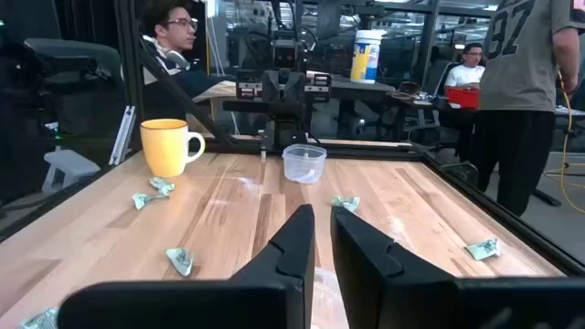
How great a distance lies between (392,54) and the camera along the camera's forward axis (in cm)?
337.7

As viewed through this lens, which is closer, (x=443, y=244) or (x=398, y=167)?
(x=443, y=244)

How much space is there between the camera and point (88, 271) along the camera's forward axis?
337 mm

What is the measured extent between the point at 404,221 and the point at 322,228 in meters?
0.144

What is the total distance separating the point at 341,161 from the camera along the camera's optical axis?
0.752 metres

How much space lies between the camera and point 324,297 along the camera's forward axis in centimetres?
32.5

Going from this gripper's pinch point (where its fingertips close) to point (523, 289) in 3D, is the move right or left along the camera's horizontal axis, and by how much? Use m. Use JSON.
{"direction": "right", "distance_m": 0.017}

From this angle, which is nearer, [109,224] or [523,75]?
[109,224]

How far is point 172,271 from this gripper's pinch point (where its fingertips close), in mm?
304

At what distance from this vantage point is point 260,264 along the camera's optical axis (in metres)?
0.064

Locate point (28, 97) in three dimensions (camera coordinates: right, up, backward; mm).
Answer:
(-611, 156, -670)

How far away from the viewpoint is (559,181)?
2.912 metres

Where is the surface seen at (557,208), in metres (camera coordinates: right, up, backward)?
(2.124, -0.353, -2.394)

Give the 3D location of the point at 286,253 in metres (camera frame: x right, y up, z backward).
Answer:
(-0.002, -0.020, -0.069)

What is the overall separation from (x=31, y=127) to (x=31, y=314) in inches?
23.56

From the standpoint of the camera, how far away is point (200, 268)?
35.7cm

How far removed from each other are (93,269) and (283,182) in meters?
0.354

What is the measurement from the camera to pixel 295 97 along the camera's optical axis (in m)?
0.566

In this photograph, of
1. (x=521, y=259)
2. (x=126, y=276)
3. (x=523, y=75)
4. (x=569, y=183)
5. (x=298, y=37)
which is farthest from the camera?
(x=569, y=183)

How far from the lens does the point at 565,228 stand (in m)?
2.104

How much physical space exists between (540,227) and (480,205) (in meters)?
2.123

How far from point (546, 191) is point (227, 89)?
116.69 inches

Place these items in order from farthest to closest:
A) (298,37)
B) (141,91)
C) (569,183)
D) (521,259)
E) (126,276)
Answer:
(569,183) > (141,91) > (298,37) > (521,259) > (126,276)

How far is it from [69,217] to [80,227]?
0.038 meters

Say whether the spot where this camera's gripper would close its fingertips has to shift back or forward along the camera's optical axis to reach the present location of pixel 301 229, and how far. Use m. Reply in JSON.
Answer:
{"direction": "back", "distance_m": 0.026}

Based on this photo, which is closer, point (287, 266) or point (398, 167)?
point (287, 266)

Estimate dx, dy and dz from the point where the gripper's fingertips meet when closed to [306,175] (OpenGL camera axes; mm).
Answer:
(11, -3, -500)
